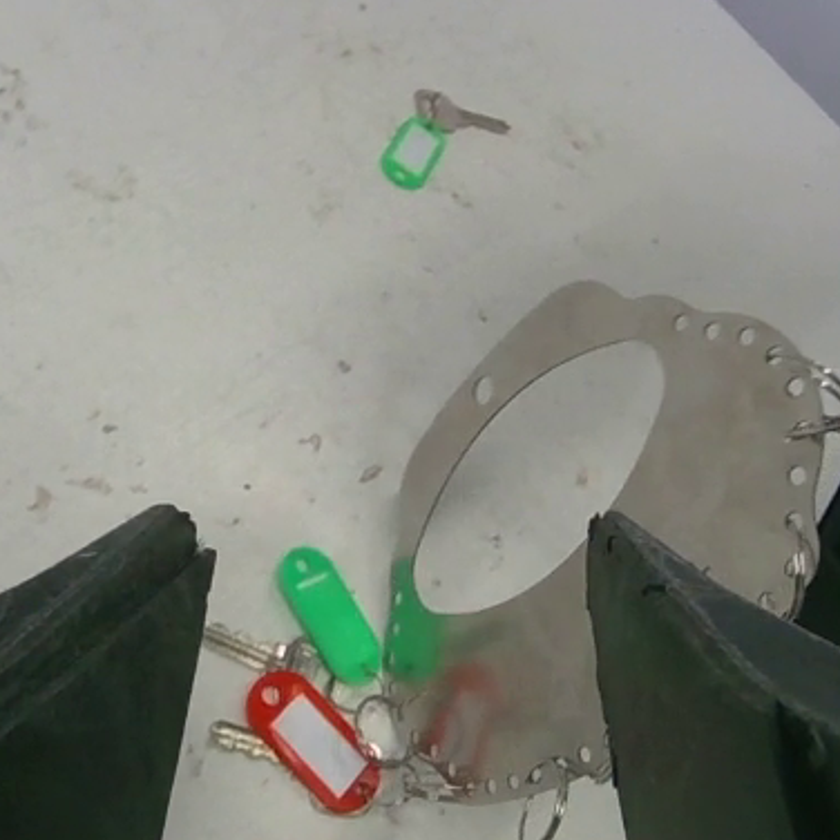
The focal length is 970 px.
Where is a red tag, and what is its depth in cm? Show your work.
Location: (311, 738)
Edges: (257, 680), (370, 801)
Apparent size = √((370 − 257)² + (801 − 680)²) = 166 px
Physical size ≈ 5.0 cm
Distance = focal length × physical size ÷ apparent size = 970 × 5.0 ÷ 166 = 29.2 cm
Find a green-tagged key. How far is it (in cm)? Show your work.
Location: (311, 584)
Edges: (291, 550), (369, 681)
Apparent size = √((369 − 291)² + (681 − 550)²) = 152 px
Physical size ≈ 4.9 cm
Distance = focal length × physical size ÷ apparent size = 970 × 4.9 ÷ 152 = 31.3 cm
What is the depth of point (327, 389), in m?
0.360
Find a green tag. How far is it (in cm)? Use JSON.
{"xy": [416, 146], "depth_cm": 45.0}
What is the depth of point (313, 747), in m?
0.290
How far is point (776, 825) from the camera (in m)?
0.066
